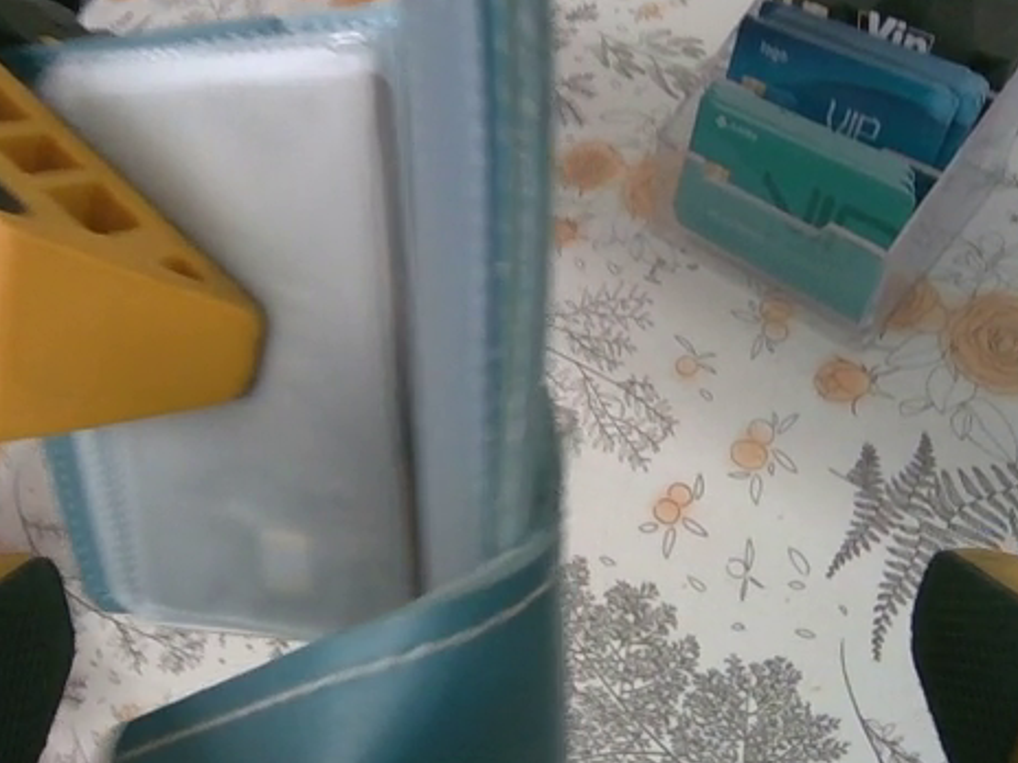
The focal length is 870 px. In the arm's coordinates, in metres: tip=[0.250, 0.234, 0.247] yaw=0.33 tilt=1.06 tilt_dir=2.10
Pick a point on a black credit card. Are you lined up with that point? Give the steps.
Black credit card: at (920, 3)
Spot straight below the gripper: (740, 745)
Offset right in the picture ~ 0.108 m
Offset up in the picture ~ 0.227 m
Picture right, in the arm's axes = (cos(yaw), sin(yaw)) = (cos(0.33), sin(0.33)) = (0.946, 0.324)
Picture up, in the arm's axes = (-sin(yaw), cos(yaw)) = (-0.324, 0.946)
Move = offset right * picture right + offset up * picture up = 0.108 * (0.946, 0.324) + 0.227 * (-0.324, 0.946) = (0.029, 0.250) m
New position = tip + move = (0.250, 0.234) + (0.029, 0.250) = (0.279, 0.484) m
Length of the move = sqrt(0.029**2 + 0.250**2) = 0.252 m
Lined up (within 0.02 m)? 0.252 >= 0.02, so no
